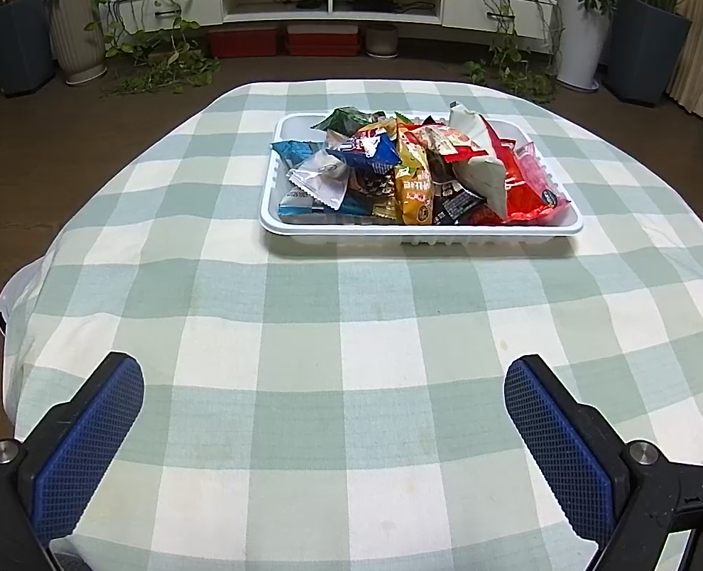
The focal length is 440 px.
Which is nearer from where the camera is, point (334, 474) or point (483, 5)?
point (334, 474)

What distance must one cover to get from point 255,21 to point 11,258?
58.67 inches

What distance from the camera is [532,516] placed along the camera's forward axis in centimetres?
21.2

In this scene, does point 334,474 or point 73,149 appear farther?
point 73,149

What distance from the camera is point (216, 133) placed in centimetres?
46.8

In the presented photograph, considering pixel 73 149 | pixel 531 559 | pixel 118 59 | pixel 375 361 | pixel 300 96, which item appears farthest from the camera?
pixel 118 59

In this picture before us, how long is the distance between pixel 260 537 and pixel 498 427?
0.15m

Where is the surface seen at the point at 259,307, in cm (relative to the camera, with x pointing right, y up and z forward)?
(-6.5, -1.6, 30.8)

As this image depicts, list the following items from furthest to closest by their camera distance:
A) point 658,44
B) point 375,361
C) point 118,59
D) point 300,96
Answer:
point 118,59 > point 658,44 > point 300,96 > point 375,361

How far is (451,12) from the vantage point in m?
1.58

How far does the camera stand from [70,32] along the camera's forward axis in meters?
1.50

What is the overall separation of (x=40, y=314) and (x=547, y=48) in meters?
2.18

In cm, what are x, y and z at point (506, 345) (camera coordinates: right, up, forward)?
(10.9, -4.4, 29.4)

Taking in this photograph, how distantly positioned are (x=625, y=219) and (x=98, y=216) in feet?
1.75

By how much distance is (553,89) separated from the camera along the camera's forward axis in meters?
1.77

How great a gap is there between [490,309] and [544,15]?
6.197 feet

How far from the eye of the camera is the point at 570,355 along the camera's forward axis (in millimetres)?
288

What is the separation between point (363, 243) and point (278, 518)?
0.712 ft

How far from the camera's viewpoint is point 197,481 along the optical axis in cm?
22.0

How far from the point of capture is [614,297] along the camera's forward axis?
322 millimetres

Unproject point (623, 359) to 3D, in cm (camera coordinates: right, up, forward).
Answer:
(20.6, -6.2, 28.3)

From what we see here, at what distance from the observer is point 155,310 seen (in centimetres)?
29.7

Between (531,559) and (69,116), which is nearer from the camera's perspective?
(531,559)
